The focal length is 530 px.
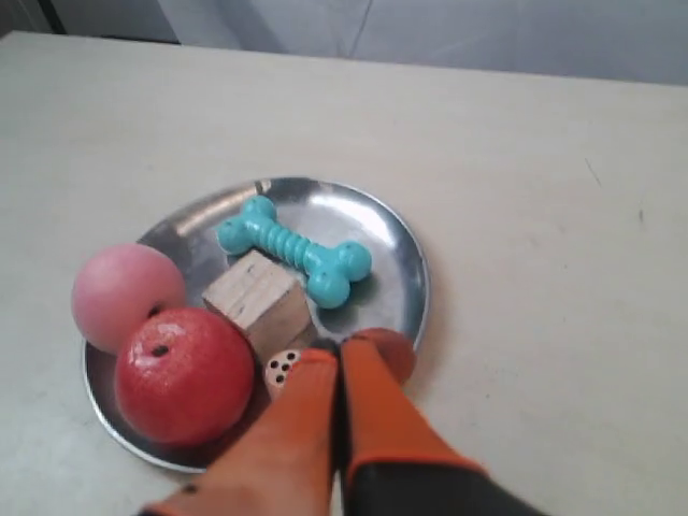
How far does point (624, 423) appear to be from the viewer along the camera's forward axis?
305mm

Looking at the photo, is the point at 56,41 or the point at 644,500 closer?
the point at 644,500

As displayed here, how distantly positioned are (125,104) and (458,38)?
44.0 cm

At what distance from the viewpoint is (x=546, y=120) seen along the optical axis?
1.647ft

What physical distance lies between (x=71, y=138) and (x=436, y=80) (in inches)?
17.37

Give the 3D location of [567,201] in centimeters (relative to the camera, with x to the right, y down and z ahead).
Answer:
(18.1, -2.9, 42.9)

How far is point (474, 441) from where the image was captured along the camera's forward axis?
31.2cm

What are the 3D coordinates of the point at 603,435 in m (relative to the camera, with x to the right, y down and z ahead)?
(0.147, 0.112, 0.302)

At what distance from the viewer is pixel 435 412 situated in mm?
329

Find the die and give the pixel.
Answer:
(281, 368)

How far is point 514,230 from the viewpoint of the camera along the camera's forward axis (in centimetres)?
41.8

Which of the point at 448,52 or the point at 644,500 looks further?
the point at 448,52

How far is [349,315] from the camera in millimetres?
389

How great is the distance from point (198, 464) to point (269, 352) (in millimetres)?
81

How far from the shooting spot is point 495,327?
36.2 cm

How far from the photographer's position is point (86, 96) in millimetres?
719

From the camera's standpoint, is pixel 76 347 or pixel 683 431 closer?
pixel 683 431

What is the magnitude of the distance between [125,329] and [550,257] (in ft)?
1.001
